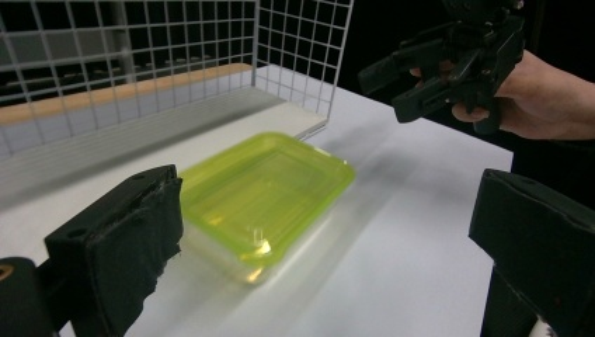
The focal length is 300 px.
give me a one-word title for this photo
robotics
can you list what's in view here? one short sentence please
there's a clear box with a green lid, a wire grid, a white table, black gripper jaws and a hand holding another black gripper.
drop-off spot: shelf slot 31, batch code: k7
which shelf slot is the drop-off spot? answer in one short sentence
the drop-off spot is shelf slot 31.
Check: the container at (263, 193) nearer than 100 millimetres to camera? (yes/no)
No
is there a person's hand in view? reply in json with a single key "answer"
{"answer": "yes"}
